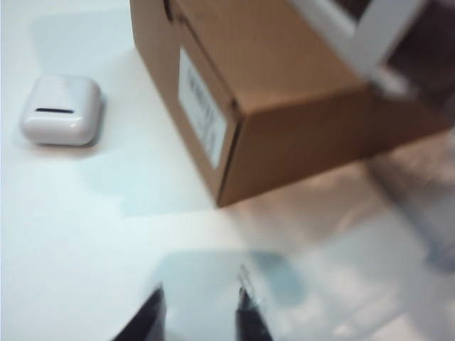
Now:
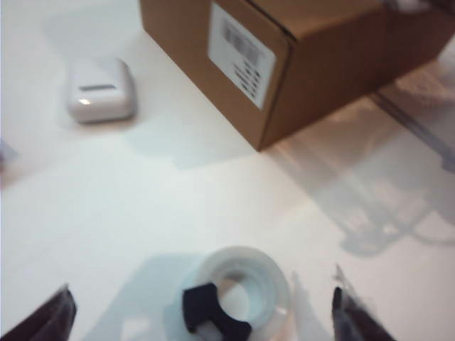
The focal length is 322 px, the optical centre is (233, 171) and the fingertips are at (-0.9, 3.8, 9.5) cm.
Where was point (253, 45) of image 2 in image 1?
[211, 105]
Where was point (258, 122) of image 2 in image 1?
[215, 180]
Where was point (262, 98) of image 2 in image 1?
[217, 159]
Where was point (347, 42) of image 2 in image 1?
[320, 119]
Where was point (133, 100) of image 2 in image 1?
[94, 128]
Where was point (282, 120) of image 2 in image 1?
[240, 183]
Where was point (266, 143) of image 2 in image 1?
[226, 201]
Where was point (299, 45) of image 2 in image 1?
[248, 121]
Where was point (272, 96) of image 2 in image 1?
[225, 160]
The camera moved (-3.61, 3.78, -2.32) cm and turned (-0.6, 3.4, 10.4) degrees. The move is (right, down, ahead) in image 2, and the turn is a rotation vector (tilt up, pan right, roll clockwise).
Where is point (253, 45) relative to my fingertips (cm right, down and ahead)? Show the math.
Same point in image 1: (211, 105)
Lens distortion: small
With the camera's turn undone = (211, 105) rotated by (0.6, -3.4, -10.4) degrees = (180, 108)
Disparity in x = 180 - 253 = -73 px
Pixels from centre = 180 - 233 = -53 px
Depth = (focal length × move right - pixels from centre × move ahead) / disparity = (322 × (-3.61) - (-53) × (-2.32)) / (-73) = (-1162.42 - 122.96) / (-73) = -1285.38 / (-73) = 17.6 cm
Right of the camera = (x - centre x) × depth / focal length = (253 - 233) × 17.6 / 322 = 1.1 cm
Down from the camera = (y - centre y) × depth / focal length = (45 - 171) × 17.6 / 322 = -6.9 cm
Offset = (right, down, depth) - fingertips = (1.1, -6.9, 17.6) - (-0.9, 3.8, 9.5) = (2.0, -10.7, 8.1) cm
Between the fingers? no
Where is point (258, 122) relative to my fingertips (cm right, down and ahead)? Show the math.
Same point in image 1: (215, 180)
Lens distortion: small
With the camera's turn undone = (215, 180) rotated by (0.6, -3.4, -10.4) degrees = (197, 182)
Disparity in x = 197 - 258 = -61 px
Pixels from centre = 197 - 233 = -36 px
Depth = (focal length × move right - pixels from centre × move ahead) / disparity = (322 × (-3.61) - (-36) × (-2.32)) / (-61) = (-1162.42 - 83.52) / (-61) = -1245.94 / (-61) = 20.4 cm
Right of the camera = (x - centre x) × depth / focal length = (258 - 233) × 20.4 / 322 = 1.6 cm
Down from the camera = (y - centre y) × depth / focal length = (122 - 171) × 20.4 / 322 = -3.1 cm
Offset = (right, down, depth) - fingertips = (1.6, -3.1, 20.4) - (-0.9, 3.8, 9.5) = (2.5, -6.9, 10.9) cm
Between the fingers? no
